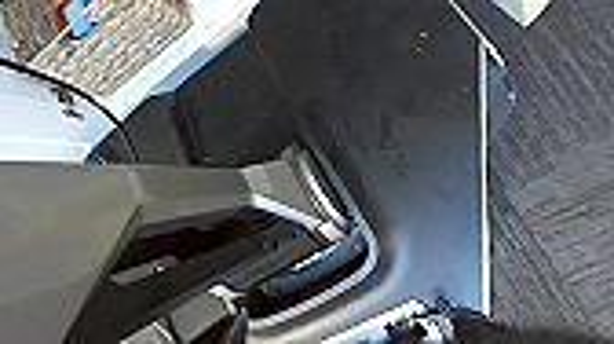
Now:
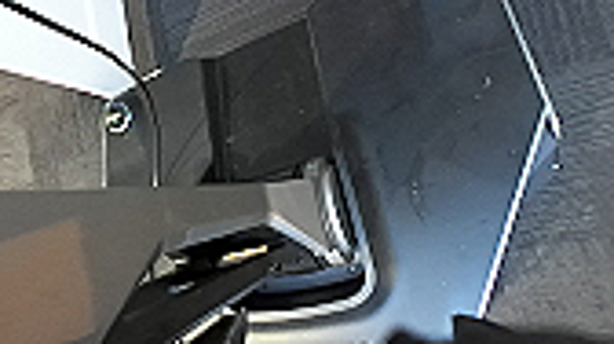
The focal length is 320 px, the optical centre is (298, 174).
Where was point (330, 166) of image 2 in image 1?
[305, 150]
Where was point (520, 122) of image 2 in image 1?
[463, 60]
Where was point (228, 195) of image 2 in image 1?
[200, 175]
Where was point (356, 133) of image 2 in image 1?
[321, 116]
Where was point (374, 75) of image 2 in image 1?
[322, 59]
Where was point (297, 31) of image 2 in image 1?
[245, 44]
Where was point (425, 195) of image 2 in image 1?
[400, 152]
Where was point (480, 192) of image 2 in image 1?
[448, 133]
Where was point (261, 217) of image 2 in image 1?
[243, 199]
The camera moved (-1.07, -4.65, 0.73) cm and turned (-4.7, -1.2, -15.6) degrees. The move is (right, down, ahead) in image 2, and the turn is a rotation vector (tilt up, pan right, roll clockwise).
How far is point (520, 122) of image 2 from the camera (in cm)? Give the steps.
Same point in image 1: (463, 60)
Lens distortion: small
Without the rotation = (463, 60) rotated by (4.7, 1.2, 15.6) degrees = (506, 80)
Parallax in y = 80 - 122 = -42 px
Pixels from centre = 80 - 174 = -94 px
Depth = (focal length * move down - pixels from centre * move ahead) / parallax = (320 * (-4.65) - (-94) * 0.73) / (-42) = (-1488 - (-68.62)) / (-42) = -1419.38 / (-42) = 33.8 cm
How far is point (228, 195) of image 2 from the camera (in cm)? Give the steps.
Same point in image 1: (200, 175)
Lens distortion: small
Without the rotation = (200, 175) rotated by (4.7, 1.2, 15.6) degrees = (213, 124)
Parallax in y = 124 - 195 = -71 px
Pixels from centre = 124 - 174 = -50 px
Depth = (focal length * move down - pixels from centre * move ahead) / parallax = (320 * (-4.65) - (-50) * 0.73) / (-71) = (-1488 - (-36.5)) / (-71) = -1451.5 / (-71) = 20.4 cm
